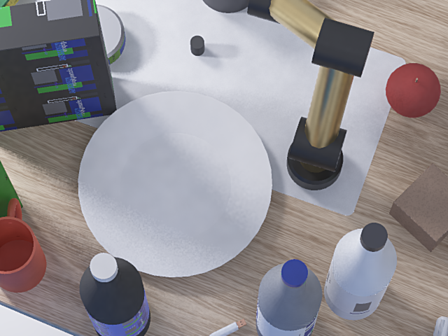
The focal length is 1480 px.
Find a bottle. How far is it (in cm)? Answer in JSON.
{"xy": [288, 300], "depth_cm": 171.6}
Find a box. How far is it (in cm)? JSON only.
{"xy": [425, 208], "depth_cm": 192.7}
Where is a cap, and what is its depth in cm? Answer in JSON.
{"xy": [197, 45], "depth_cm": 202.6}
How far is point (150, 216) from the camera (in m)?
1.981
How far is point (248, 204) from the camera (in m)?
1.976
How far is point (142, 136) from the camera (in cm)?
201.1
